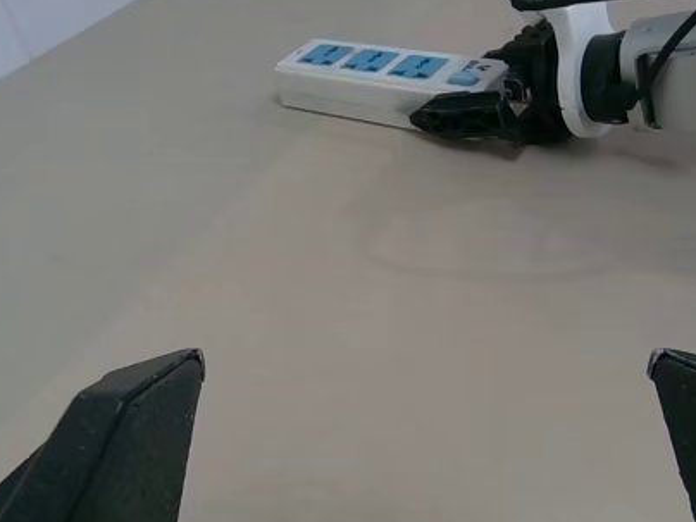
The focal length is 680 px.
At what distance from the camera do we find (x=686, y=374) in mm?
91

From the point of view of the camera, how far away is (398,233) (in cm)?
37.4

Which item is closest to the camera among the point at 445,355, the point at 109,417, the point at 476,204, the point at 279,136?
the point at 109,417

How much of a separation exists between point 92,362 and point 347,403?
131mm

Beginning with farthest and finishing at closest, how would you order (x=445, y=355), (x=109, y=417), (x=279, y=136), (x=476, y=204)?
(x=279, y=136) → (x=476, y=204) → (x=445, y=355) → (x=109, y=417)

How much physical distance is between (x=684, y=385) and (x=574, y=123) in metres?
0.318

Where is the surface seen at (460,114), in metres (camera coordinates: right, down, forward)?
(0.068, -0.088, 0.420)

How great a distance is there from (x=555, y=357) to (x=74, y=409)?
247 mm

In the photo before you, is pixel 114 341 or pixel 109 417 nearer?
pixel 109 417

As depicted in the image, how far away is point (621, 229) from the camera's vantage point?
1.146 feet

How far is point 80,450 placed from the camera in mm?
67

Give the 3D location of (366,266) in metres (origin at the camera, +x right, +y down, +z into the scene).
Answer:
(0.009, 0.003, 0.356)

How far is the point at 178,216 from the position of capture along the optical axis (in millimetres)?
418

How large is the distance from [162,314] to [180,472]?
0.874 ft

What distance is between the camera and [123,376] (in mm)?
85

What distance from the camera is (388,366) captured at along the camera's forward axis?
0.299m

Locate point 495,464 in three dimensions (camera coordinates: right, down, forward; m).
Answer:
(0.056, 0.077, 0.250)

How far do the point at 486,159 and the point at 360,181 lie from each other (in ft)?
0.256

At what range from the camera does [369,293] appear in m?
0.339

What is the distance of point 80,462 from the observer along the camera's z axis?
0.215 feet

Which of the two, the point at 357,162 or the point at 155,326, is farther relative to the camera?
the point at 357,162

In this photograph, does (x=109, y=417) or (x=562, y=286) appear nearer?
(x=109, y=417)

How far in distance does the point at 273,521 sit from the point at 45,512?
0.200m
